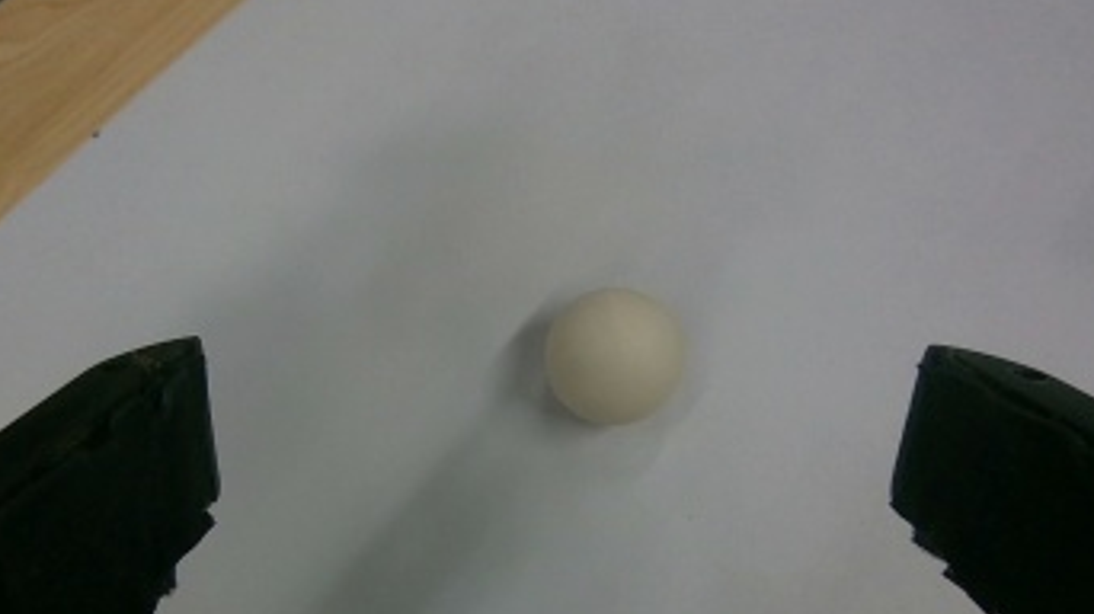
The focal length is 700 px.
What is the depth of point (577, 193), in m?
0.24
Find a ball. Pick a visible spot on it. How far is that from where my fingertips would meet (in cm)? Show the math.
Where the fingertips would meet: pixel (548, 388), depth ~ 11.4 cm
Ball: pixel (618, 353), depth ~ 18.6 cm
Forward = object depth - fingertip depth = 18.6 - 11.4 = 7.2 cm
Right of the fingertips ~ 2.5 cm
Down from the fingertips ~ -0.5 cm
Distance = sqrt(forward**2 + right**2 + down**2) = sqrt(7.2**2 + 2.5**2 + (-0.5)**2) = 7.6 cm
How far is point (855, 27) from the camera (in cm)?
25.7
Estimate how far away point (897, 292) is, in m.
0.23
